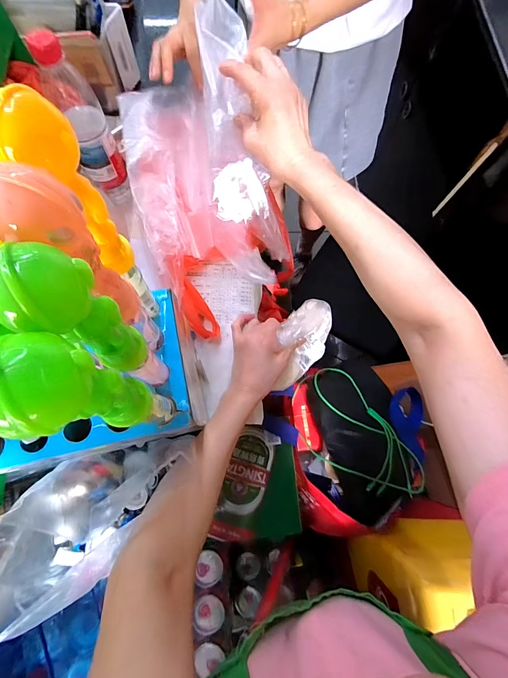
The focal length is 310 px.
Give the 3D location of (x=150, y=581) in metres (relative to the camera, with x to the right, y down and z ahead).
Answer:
(-0.081, 0.191, 0.246)

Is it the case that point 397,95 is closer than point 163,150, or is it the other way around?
point 163,150

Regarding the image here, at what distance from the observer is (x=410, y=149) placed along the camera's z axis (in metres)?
1.23

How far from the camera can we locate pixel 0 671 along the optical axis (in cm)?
29.0

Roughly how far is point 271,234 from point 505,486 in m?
0.39

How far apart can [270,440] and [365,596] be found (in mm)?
320

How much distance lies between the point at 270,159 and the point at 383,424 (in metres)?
0.54

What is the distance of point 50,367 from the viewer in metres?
0.10

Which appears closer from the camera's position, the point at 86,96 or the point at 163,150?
the point at 86,96

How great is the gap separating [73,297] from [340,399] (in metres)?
0.60

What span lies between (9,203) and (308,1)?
551 millimetres

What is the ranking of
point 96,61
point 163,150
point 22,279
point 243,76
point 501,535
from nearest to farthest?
point 22,279
point 501,535
point 243,76
point 163,150
point 96,61

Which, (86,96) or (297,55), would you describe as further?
(297,55)

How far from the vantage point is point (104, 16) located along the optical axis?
503 millimetres

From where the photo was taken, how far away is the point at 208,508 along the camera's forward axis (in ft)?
1.05

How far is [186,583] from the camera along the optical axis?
0.879ft

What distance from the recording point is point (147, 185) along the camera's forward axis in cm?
43.6

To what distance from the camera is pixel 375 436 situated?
0.63 meters

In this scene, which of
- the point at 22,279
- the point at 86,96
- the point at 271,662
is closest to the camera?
the point at 22,279

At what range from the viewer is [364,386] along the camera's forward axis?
0.87m

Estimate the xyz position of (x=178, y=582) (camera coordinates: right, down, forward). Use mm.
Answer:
(-64, 205, 262)

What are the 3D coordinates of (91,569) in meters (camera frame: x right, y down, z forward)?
(-0.138, 0.197, 0.266)

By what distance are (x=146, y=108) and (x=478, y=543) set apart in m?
0.64
